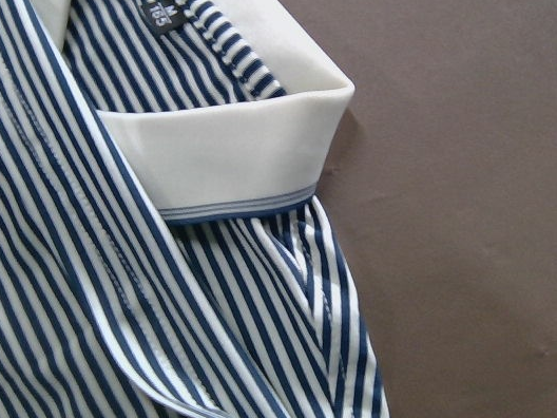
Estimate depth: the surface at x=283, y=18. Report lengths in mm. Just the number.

180

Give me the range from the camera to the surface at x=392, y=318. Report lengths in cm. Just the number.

16.5

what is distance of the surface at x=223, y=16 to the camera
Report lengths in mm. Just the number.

183

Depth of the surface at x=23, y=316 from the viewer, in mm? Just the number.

184

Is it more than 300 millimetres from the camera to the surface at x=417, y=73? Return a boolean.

False

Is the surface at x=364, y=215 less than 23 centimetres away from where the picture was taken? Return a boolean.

True

